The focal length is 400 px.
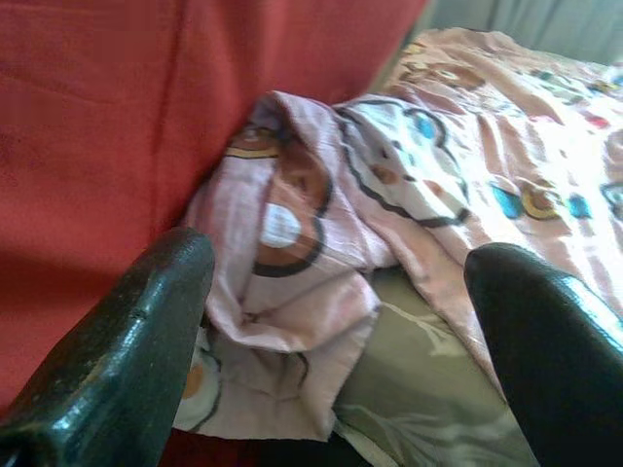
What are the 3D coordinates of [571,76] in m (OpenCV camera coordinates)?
(0.725, -0.442, 1.079)

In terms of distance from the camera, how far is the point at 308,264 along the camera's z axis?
1.051 ft

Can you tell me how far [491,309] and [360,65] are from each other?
546 millimetres

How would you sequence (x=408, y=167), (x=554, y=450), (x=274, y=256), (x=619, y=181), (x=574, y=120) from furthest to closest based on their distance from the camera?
(x=574, y=120) → (x=619, y=181) → (x=408, y=167) → (x=274, y=256) → (x=554, y=450)

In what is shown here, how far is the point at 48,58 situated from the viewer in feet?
0.482

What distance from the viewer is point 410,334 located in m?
0.357

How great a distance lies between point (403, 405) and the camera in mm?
366

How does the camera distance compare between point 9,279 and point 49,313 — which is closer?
point 9,279

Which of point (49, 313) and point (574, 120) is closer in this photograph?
point (49, 313)

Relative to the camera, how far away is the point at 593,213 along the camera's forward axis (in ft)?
1.615

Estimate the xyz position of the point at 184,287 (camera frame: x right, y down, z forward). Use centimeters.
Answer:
(-2.6, 1.1, 7.9)

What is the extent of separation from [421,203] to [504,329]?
31.3 cm

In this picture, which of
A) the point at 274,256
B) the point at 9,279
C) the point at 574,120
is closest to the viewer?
the point at 9,279

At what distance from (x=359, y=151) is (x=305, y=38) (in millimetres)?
126

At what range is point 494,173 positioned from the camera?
1.658 ft

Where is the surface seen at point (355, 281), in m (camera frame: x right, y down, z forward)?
(0.037, 0.041, 0.342)

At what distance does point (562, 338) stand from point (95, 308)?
80 millimetres

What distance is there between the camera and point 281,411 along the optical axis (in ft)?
1.166

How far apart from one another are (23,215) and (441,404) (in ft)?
1.124

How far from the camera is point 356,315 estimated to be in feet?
1.103

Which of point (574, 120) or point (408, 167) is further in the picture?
point (574, 120)

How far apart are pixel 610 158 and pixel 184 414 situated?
66.8 centimetres

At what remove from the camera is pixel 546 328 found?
0.071 m
